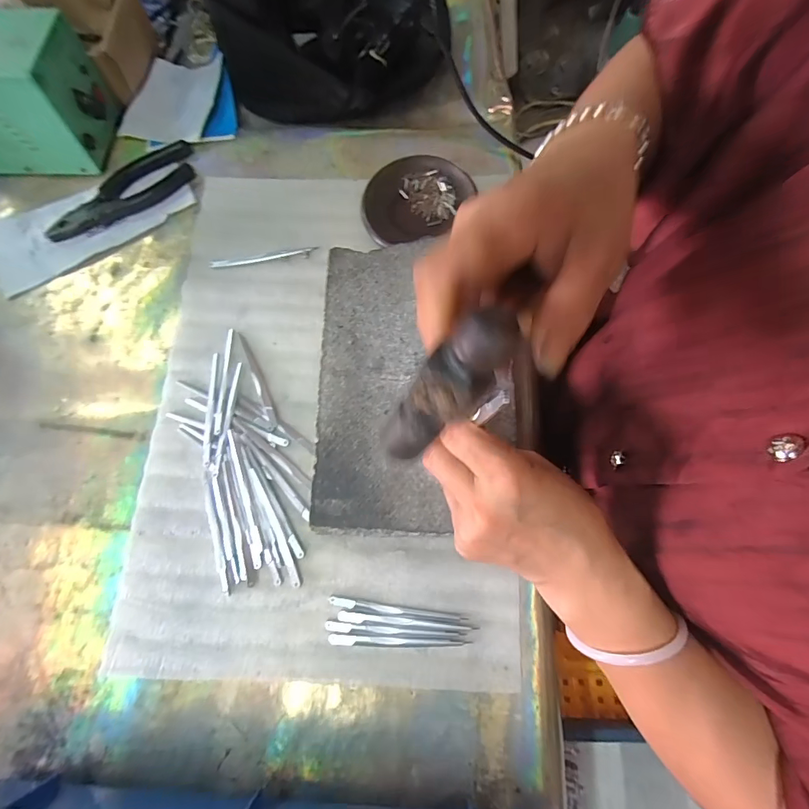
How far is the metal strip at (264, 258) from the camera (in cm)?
41.5
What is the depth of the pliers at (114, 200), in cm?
43.4
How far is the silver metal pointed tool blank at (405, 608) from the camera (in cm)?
32.8
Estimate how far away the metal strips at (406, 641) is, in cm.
32.2
